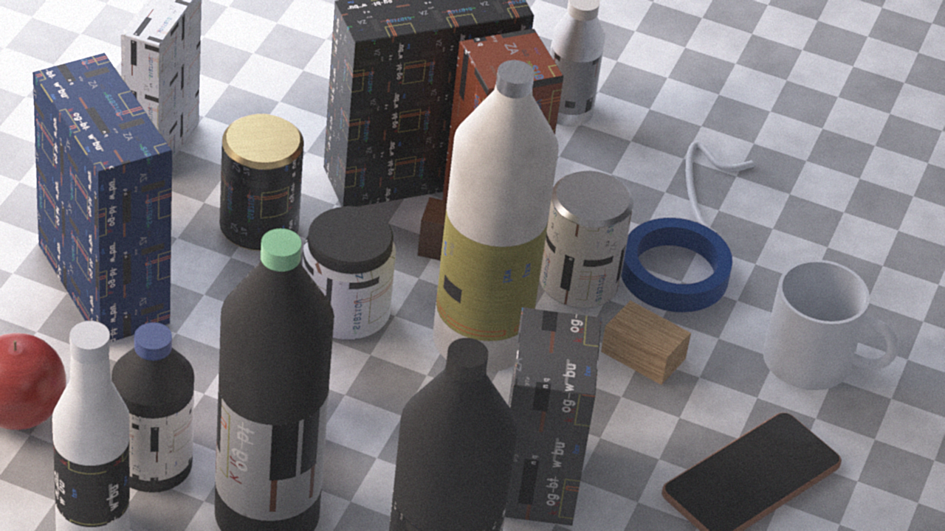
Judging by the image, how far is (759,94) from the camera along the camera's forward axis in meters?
2.643

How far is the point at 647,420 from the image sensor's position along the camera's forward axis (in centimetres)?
230.5

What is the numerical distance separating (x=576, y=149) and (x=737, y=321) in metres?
0.266

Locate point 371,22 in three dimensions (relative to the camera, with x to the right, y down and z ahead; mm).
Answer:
(-90, -218, 2347)

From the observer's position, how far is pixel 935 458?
230.3cm

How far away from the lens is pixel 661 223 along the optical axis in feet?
8.056

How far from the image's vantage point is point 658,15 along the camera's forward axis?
272.0cm

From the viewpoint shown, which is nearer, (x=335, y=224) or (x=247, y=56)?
(x=335, y=224)

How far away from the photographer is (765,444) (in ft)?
7.500

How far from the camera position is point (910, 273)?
8.111 feet

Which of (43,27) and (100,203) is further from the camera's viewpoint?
(43,27)

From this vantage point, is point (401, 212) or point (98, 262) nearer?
point (98, 262)

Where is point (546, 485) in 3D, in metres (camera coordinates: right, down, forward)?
(0.062, 0.183, 2.177)

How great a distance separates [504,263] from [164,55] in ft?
1.270

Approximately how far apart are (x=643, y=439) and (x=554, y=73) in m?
0.334

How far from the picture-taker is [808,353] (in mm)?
2319

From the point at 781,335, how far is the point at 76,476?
64.9 centimetres
